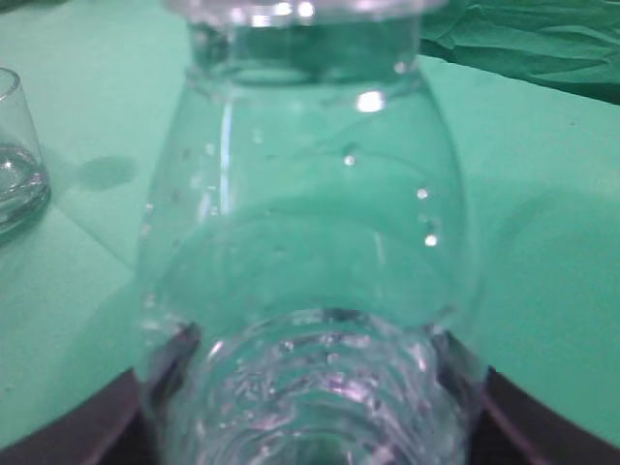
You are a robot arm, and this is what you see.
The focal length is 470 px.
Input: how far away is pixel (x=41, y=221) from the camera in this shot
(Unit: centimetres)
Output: ~28.9 centimetres
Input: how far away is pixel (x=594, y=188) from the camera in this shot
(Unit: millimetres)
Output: ~299 millimetres
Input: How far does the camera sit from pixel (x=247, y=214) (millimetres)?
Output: ~293 millimetres
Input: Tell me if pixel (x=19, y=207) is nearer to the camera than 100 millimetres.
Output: no
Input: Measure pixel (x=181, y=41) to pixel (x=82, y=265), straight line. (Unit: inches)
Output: ~14.0 inches
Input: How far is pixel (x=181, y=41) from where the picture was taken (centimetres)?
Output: ~53.5 centimetres
